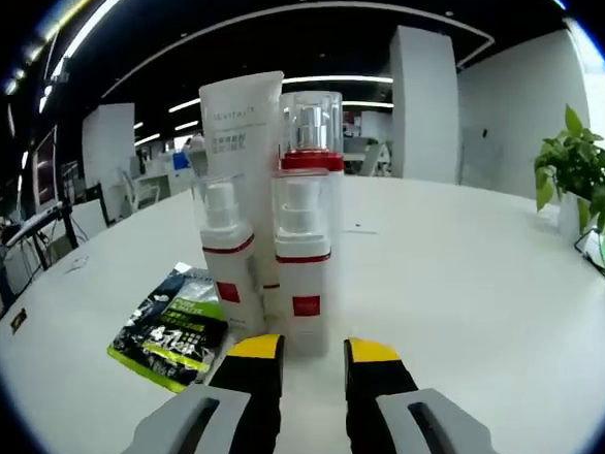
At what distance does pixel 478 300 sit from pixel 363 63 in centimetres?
437.8

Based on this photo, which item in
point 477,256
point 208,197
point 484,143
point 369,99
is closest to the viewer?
point 208,197

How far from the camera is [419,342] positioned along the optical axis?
0.134 metres

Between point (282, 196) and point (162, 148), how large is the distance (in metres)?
5.809

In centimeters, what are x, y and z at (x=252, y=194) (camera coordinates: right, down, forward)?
(-3.1, -2.0, 13.2)

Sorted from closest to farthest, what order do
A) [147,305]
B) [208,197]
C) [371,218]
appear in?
1. [208,197]
2. [147,305]
3. [371,218]

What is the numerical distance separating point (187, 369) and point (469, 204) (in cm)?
69.9

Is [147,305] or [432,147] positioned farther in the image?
[432,147]

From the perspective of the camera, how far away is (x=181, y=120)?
14.369ft

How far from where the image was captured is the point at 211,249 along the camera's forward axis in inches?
4.69

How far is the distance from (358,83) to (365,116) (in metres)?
0.848

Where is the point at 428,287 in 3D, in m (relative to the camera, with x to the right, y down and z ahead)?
(0.132, 0.062, 0.195)

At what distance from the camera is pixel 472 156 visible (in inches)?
90.36

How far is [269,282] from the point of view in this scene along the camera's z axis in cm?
15.4

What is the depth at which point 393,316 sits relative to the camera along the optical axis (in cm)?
16.6

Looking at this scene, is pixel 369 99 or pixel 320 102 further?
pixel 369 99

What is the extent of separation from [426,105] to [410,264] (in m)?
2.594

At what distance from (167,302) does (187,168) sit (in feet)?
8.349

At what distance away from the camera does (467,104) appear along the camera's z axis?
217.7 cm

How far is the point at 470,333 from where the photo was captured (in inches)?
5.00

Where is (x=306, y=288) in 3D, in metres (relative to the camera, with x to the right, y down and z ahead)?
(0.002, 0.031, 0.109)

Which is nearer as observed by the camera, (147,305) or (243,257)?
(243,257)

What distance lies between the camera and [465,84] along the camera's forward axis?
6.796 ft
